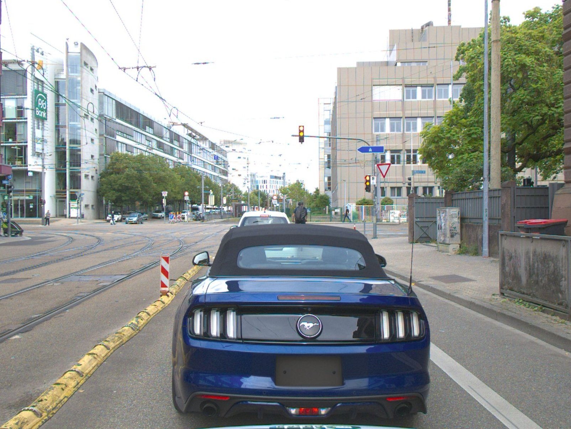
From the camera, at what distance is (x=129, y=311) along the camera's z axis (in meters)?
8.73

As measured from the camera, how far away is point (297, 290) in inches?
146

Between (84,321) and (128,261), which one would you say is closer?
(84,321)

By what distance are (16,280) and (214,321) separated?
10.8m

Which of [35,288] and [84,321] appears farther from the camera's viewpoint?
[35,288]

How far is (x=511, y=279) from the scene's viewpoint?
9.37 m

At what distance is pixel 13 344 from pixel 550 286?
7.06m

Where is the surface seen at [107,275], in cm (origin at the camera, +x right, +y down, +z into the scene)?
(-426, 138, 1383)

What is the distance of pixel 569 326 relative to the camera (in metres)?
7.23

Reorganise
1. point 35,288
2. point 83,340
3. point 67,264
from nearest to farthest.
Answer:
point 83,340 → point 35,288 → point 67,264

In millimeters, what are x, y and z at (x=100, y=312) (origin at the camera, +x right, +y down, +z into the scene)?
(-2794, 1408, 8684)

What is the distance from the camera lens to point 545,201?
14820mm

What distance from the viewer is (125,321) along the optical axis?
26.1ft

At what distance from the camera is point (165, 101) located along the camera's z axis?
2073cm

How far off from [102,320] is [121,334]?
156 cm

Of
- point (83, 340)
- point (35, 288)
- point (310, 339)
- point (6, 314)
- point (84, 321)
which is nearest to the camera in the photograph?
point (310, 339)

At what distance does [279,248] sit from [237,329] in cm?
106

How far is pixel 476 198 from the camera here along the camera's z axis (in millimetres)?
17253

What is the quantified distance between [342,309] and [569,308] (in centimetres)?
534

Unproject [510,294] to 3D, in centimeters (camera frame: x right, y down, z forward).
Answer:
(373, 126, 958)

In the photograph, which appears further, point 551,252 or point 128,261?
point 128,261

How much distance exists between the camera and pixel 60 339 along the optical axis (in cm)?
686

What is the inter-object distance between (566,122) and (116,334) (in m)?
10.4
